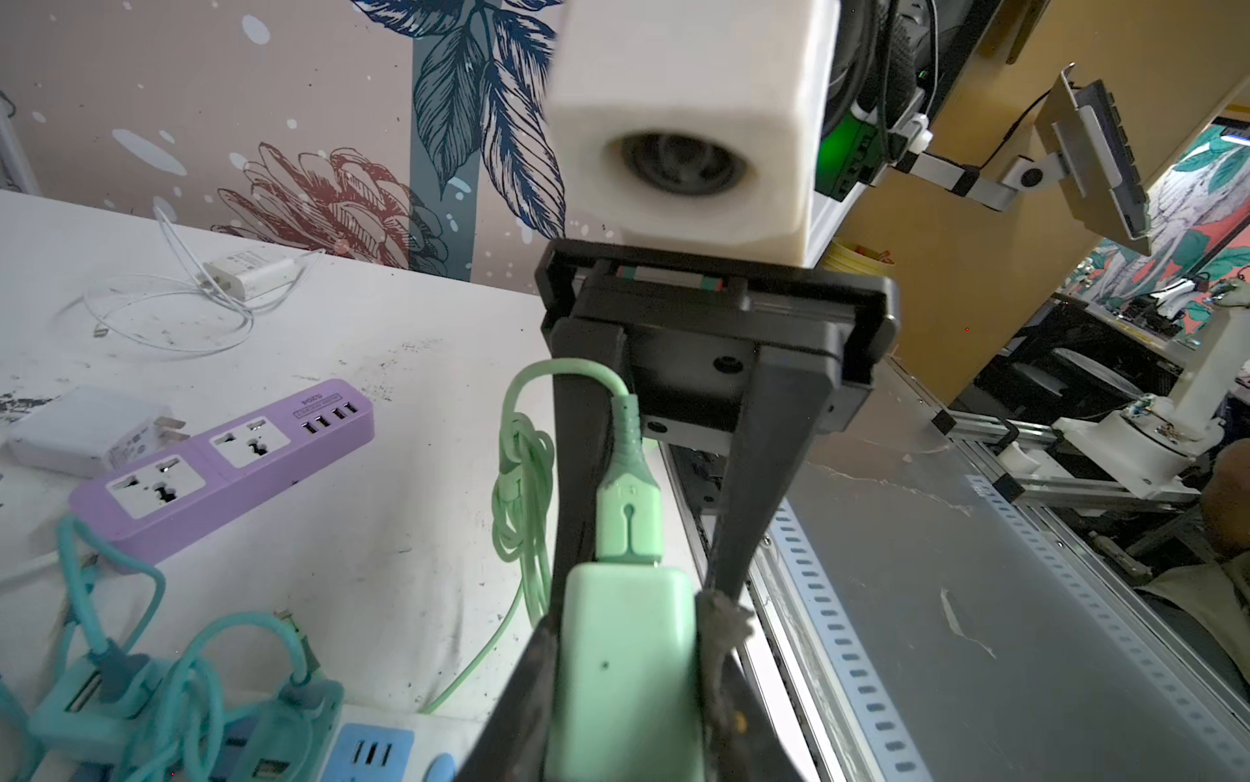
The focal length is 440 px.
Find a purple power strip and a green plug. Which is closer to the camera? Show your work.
Purple power strip: pixel (158, 503), depth ≈ 25.5 cm
Green plug: pixel (627, 503), depth ≈ 8.9 cm
Depths: 8.9 < 25.5
Closer: green plug
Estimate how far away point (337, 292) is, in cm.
49.8
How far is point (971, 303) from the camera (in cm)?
94.4
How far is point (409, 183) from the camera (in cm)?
58.2
